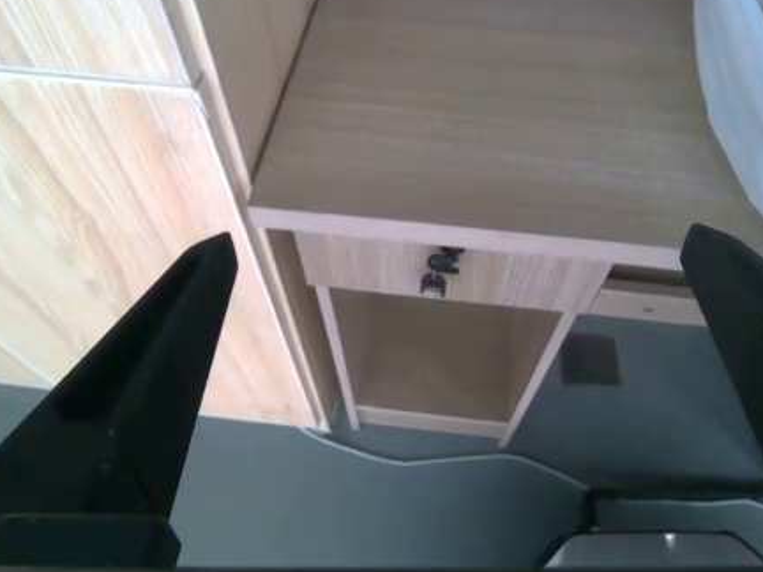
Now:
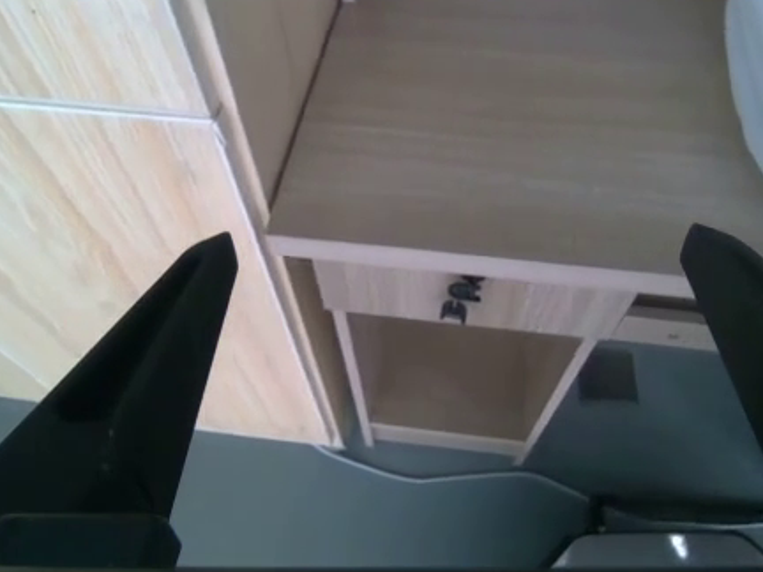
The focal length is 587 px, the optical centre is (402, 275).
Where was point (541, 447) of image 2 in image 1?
[524, 428]
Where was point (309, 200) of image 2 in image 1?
[291, 172]
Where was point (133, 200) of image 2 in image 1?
[116, 172]
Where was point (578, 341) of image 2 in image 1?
[557, 316]
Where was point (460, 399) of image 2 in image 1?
[444, 382]
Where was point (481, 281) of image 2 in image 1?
[460, 253]
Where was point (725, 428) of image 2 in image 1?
[705, 410]
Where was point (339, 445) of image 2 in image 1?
[325, 428]
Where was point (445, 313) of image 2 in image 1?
[425, 286]
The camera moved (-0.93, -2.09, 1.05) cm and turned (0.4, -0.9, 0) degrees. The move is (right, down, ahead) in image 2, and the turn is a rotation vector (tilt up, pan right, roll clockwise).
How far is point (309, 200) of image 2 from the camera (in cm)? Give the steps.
Match in image 1: (291, 172)
Lens distortion: small
Without the rotation = (291, 172) rotated by (-0.4, 0.9, 0) degrees = (301, 177)
Disparity in y = 177 - 200 = -23 px
Pixels from centre = 177 - 275 = -98 px
Depth = (focal length * move down - pixels from centre * move ahead) / disparity = (587 * (-2.09) - (-98) * 1.05) / (-23) = (-1226.83 - (-102.9)) / (-23) = -1123.93 / (-23) = 48.9 cm
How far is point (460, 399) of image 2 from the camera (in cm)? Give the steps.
Match in image 1: (444, 382)
Lens distortion: small
Without the rotation = (444, 382) rotated by (-0.4, 0.9, 0) degrees = (453, 386)
Disparity in y = 386 - 399 = -13 px
Pixels from centre = 386 - 275 = 111 px
Depth = (focal length * move down - pixels from centre * move ahead) / disparity = (587 * (-2.09) - 111 * 1.05) / (-13) = (-1226.83 - 116.55) / (-13) = -1343.38 / (-13) = 103.3 cm
